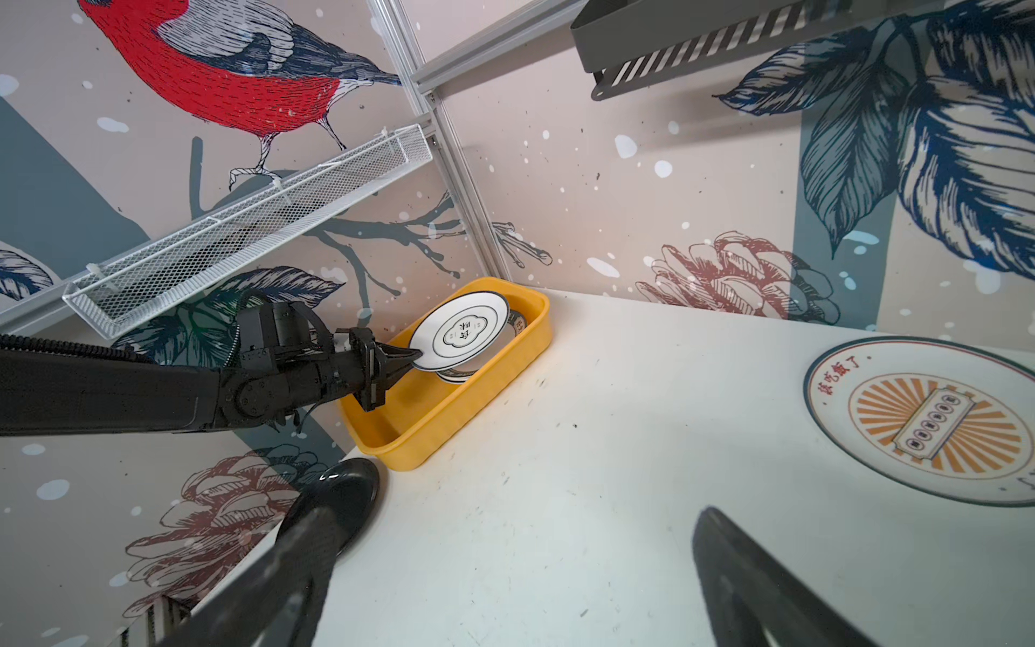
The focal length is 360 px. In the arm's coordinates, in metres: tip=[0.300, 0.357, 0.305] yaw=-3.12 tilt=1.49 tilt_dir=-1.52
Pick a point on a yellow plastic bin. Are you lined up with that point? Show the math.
Yellow plastic bin: at (426, 421)
Where the gripper would land, going straight down: below the picture
Gap right in the picture ~ -0.198 m
Gap up in the picture ~ 0.291 m
Picture right, in the arm's axes = (cos(yaw), sin(yaw)) = (cos(-3.12), sin(-3.12)) = (-1.000, -0.022)
Picture up, in the arm's axes = (-sin(yaw), cos(yaw)) = (0.022, -1.000)
Move = gap right * picture right + gap up * picture up = -0.198 * (-1.000, -0.022) + 0.291 * (0.022, -1.000) = (0.204, -0.287) m
New position = tip + move = (0.300, 0.357) + (0.204, -0.287) = (0.504, 0.070) m
Length of the move = sqrt(0.204**2 + (-0.287)**2) = 0.352 m
Lined up (within 0.02 m)? 0.352 >= 0.02, so no
